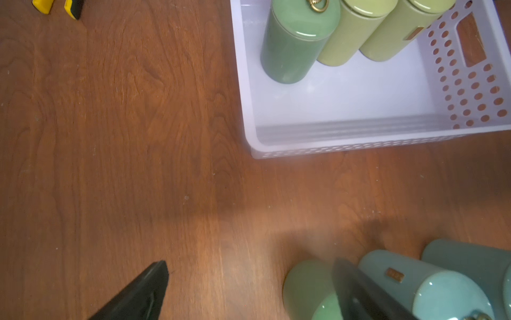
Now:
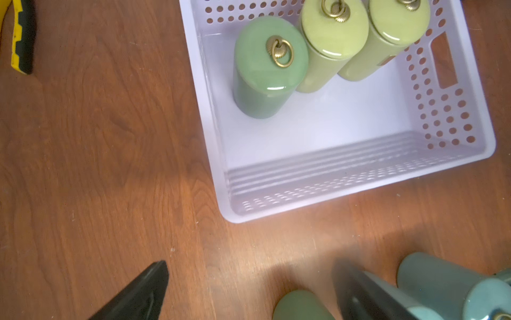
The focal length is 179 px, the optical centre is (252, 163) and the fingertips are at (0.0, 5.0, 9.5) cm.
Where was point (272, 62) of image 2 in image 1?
[308, 6]
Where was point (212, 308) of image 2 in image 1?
[220, 266]
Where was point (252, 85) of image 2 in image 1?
[286, 27]
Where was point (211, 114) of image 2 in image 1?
[246, 59]
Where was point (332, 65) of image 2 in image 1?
[360, 31]
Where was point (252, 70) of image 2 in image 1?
[288, 13]
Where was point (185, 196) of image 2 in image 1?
[204, 146]
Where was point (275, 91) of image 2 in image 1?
[308, 37]
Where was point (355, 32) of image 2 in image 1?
out of view
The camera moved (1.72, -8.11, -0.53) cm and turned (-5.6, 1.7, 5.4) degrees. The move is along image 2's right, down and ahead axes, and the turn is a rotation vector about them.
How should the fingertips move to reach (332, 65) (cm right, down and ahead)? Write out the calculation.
Match in image 1: (360, 31)
Lens distortion: small
With the camera's turn undone = (360, 31) rotated by (5.6, -1.7, -5.4) degrees = (347, -6)
Disparity in y = -6 - 65 = -71 px
Pixels from centre = -6 - 163 = -169 px
Depth = (focal length · move down - pixels from centre · move ahead) / disparity = (179 · (-8.11) - (-169) · (-0.53)) / (-71) = (-1451.69 - 89.57) / (-71) = -1541.26 / (-71) = 21.7 cm
Right of the camera ≈ 9.7 cm
Down from the camera ≈ -11.1 cm
From the fingertips = (right, down, depth) - fingertips = (9.7, -11.1, 21.7) - (0.0, 5.0, 9.5) = (9.7, -16.1, 12.2) cm
Between the fingers? no
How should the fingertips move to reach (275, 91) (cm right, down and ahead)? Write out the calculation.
Match in image 1: (308, 37)
Lens distortion: small
With the camera's turn undone = (308, 37) rotated by (5.6, -1.7, -5.4) degrees = (293, 5)
Disparity in y = 5 - 91 = -86 px
Pixels from centre = 5 - 163 = -158 px
Depth = (focal length · move down - pixels from centre · move ahead) / disparity = (179 · (-8.11) - (-158) · (-0.53)) / (-86) = (-1451.69 - 83.74) / (-86) = -1535.43 / (-86) = 17.9 cm
Right of the camera ≈ 2.4 cm
Down from the camera ≈ -6.7 cm
From the fingertips = (right, down, depth) - fingertips = (2.4, -6.7, 17.9) - (0.0, 5.0, 9.5) = (2.4, -11.7, 8.4) cm
Between the fingers? no
